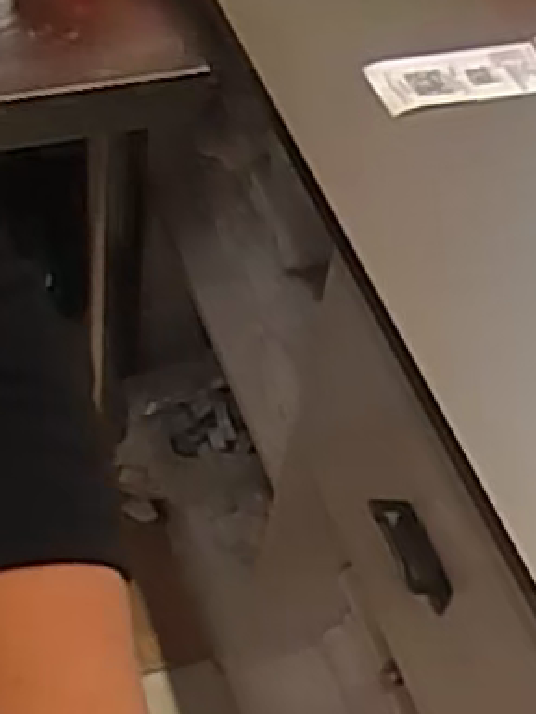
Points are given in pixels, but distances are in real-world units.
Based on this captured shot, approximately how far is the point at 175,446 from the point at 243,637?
25.6 centimetres

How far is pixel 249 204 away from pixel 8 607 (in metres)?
0.95

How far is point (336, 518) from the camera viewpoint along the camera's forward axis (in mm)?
1039

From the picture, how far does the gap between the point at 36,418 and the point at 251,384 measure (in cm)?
89.2

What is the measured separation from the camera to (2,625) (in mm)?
268

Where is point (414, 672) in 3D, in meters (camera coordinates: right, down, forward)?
(0.107, 0.231, 0.852)

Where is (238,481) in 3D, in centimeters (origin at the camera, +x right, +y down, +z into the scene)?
(-3.7, 15.5, 144.5)

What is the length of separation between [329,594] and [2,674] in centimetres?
111.7

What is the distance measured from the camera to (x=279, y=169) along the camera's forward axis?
1134 mm

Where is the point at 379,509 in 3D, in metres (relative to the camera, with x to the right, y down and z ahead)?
(0.074, 0.102, 0.787)

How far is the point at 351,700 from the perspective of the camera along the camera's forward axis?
1291 mm

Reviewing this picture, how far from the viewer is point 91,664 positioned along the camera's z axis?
0.27 metres

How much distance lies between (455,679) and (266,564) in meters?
0.60

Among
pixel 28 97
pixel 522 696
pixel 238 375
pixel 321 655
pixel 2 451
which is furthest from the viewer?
pixel 321 655

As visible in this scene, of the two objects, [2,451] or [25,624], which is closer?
[25,624]

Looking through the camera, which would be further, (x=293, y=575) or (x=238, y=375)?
(x=293, y=575)

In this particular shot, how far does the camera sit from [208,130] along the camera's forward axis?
1.14 meters

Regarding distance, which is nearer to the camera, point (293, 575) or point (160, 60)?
point (160, 60)

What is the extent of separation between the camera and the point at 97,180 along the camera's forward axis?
1.01 metres

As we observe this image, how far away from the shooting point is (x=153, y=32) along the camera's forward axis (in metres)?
1.01

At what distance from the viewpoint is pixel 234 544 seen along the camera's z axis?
1.43m

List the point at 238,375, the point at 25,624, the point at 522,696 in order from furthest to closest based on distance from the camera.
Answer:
the point at 238,375 > the point at 522,696 > the point at 25,624

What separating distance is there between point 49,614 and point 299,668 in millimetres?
1112
